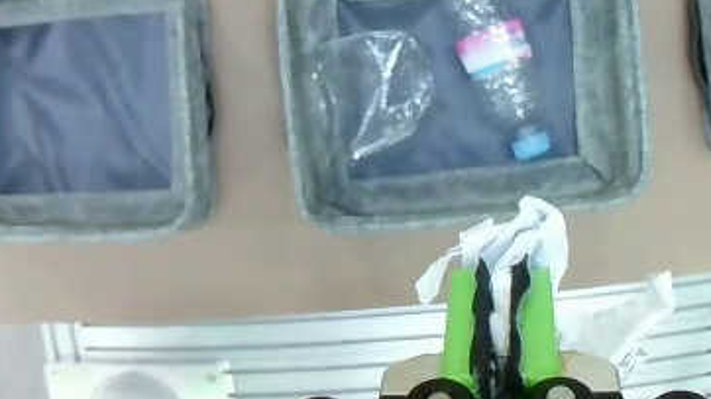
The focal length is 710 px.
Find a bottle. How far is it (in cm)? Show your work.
Location: (493, 46)
Edges: (468, 73), (531, 52)
Apparent span = √((531 − 468)² + (73 − 52)²) = 66 px
Physical span ≈ 5.5 cm
Depth = focal length × physical span / apparent span = 710 × 5.5 / 66 = 59.2 cm
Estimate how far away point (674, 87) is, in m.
0.645
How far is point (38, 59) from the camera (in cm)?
59.3
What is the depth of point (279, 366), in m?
0.771
